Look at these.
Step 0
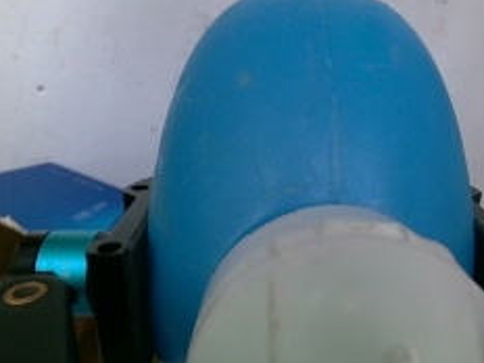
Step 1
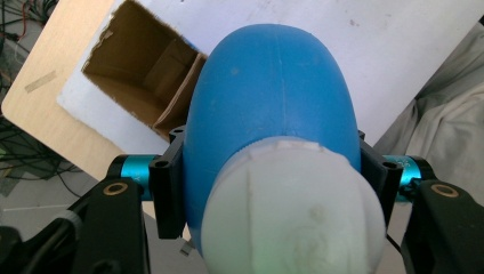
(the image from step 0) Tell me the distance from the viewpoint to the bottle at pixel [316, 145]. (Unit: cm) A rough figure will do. 8
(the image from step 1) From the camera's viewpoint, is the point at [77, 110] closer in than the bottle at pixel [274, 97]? no
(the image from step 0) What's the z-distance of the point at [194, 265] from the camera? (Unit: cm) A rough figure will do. 8
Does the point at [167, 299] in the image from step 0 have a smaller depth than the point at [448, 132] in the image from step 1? yes
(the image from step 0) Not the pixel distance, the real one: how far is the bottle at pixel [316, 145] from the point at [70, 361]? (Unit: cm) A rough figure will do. 5
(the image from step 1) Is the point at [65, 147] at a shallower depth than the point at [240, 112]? no
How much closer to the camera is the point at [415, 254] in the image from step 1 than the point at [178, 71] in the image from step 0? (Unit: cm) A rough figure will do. 31
